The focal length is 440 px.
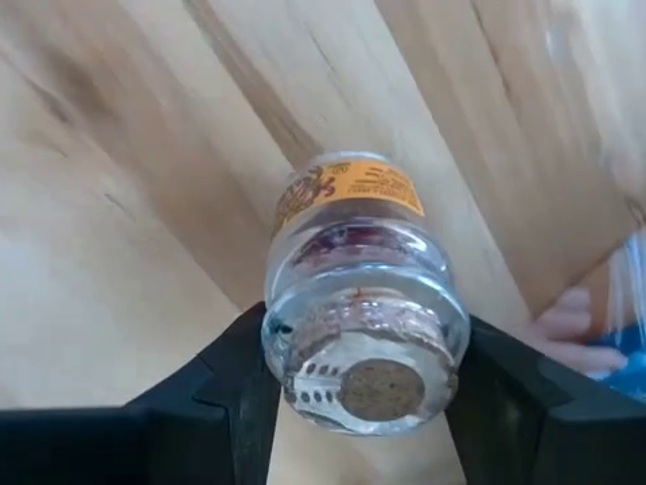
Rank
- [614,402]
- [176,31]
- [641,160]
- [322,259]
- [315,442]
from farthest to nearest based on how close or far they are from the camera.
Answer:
[315,442]
[641,160]
[176,31]
[322,259]
[614,402]

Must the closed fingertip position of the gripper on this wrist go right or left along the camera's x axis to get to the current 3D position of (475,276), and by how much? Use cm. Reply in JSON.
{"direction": "right", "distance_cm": 4.6}

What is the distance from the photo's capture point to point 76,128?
0.123 metres

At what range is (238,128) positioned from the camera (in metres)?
0.128

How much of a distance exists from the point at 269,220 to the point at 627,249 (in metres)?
0.124

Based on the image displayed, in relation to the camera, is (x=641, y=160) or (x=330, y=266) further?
(x=641, y=160)

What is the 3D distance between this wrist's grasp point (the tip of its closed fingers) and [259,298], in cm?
5.2

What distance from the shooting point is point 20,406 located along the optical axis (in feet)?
0.539

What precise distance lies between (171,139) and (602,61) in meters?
0.130

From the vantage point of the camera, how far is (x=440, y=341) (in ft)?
0.243

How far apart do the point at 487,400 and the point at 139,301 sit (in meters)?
0.116

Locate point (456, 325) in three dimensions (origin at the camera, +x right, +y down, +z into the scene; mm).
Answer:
(24, 15, 79)

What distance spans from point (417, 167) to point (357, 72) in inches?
1.37

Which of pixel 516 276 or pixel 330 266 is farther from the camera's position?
pixel 516 276

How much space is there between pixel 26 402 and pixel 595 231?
0.216m

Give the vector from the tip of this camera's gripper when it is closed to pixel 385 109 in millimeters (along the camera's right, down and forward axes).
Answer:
(10, -59, 21)

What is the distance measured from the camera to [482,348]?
79mm

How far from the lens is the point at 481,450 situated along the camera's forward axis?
0.077m

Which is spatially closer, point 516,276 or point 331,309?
point 331,309

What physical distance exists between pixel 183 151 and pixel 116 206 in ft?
0.091

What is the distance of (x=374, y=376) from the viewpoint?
7.4 centimetres

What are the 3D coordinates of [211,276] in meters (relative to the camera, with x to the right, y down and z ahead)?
(-0.037, 0.012, 0.146)

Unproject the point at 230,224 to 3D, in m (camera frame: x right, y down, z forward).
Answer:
(-0.029, -0.006, 0.139)

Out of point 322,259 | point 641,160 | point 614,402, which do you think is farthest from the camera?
point 641,160

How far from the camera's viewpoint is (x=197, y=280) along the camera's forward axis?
5.75 inches

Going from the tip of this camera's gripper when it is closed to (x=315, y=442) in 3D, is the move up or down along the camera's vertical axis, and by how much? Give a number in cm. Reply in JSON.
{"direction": "down", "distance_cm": 6.4}

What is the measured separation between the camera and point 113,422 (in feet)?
0.114
